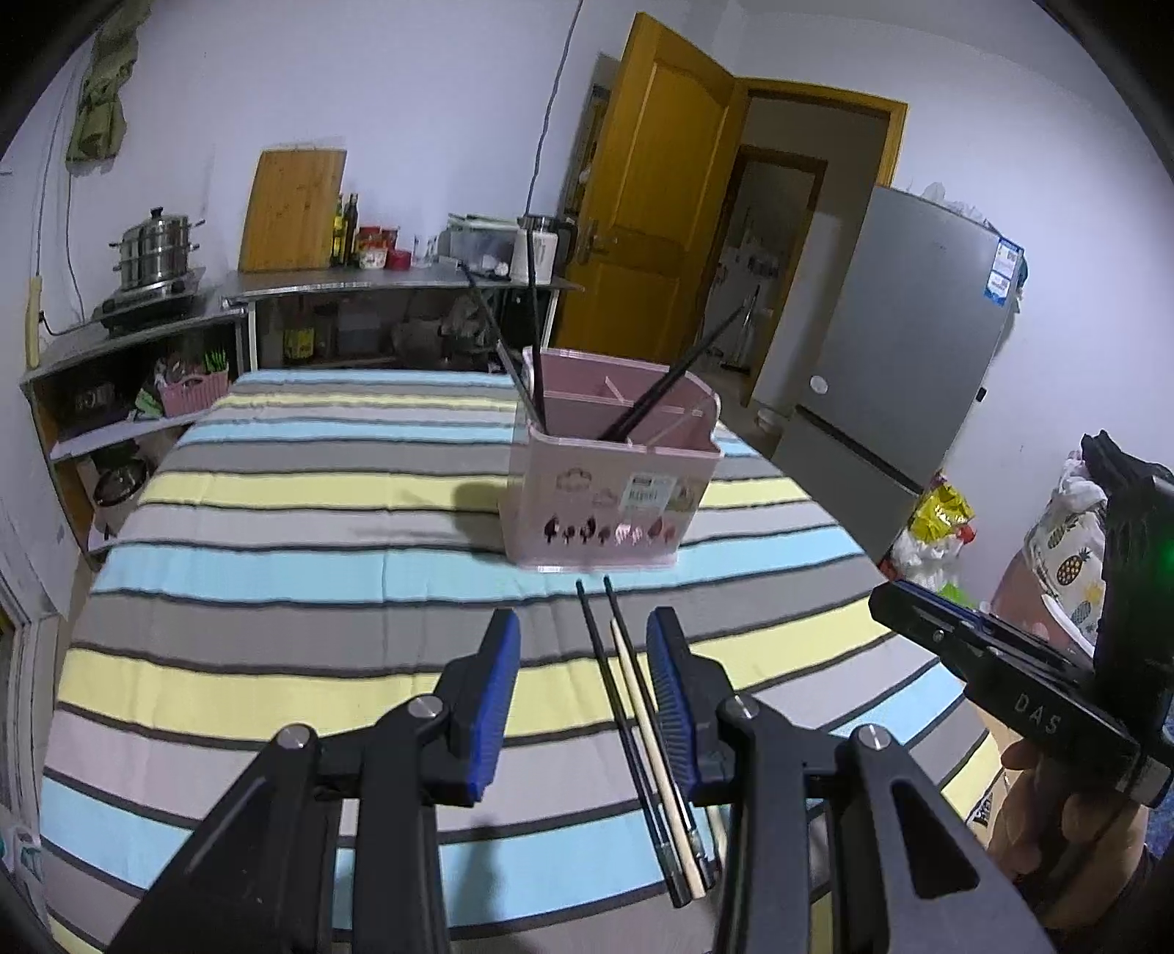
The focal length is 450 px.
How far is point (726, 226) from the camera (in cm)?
299.2
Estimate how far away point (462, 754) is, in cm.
7.0
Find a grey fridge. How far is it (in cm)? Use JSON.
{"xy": [927, 296], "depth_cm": 83.8}
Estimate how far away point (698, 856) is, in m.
0.18
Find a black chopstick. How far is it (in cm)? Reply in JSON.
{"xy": [658, 833], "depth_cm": 19.0}
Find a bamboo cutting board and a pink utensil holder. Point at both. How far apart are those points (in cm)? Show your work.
Bamboo cutting board: pixel (295, 183), depth ≈ 95.4 cm
Pink utensil holder: pixel (580, 501), depth ≈ 31.3 cm
Offset in the image plane ≈ 138.0 cm
Depth offset = 95.4 - 31.3 = 64.1 cm
Straight-line distance = √(offset in the image plane² + depth offset²) = √(138.0² + 64.1²) = 152.2 cm
